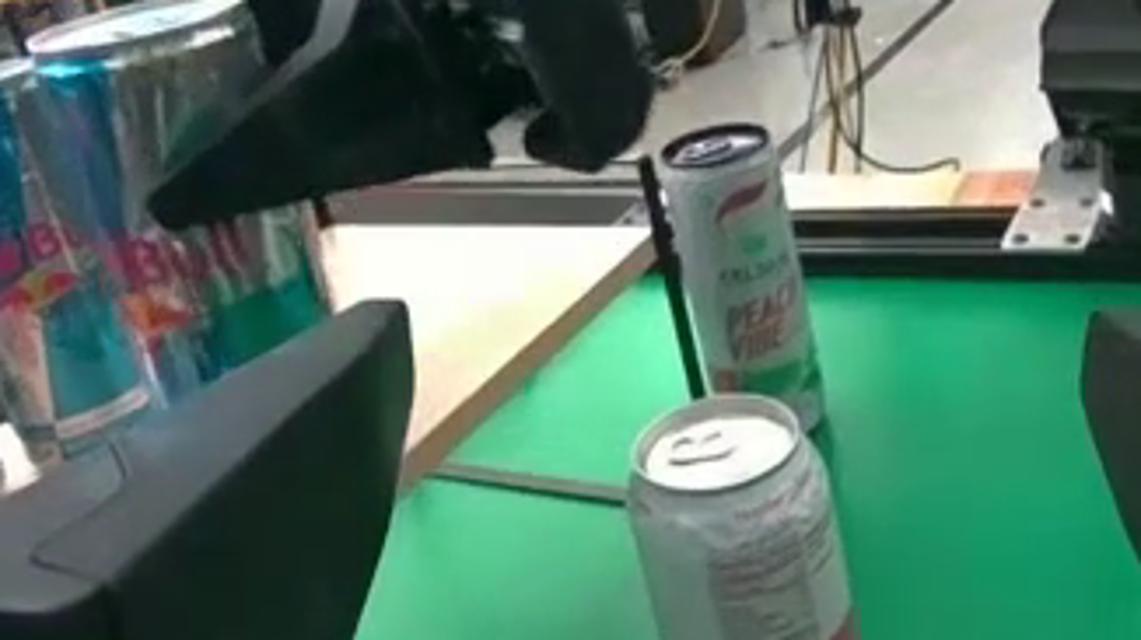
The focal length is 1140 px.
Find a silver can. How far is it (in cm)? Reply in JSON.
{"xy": [733, 522], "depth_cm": 34.0}
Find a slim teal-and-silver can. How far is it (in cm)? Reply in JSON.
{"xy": [222, 285], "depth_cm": 28.6}
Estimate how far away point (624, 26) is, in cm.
26.0
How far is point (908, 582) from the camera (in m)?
0.459
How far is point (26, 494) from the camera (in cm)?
6.6
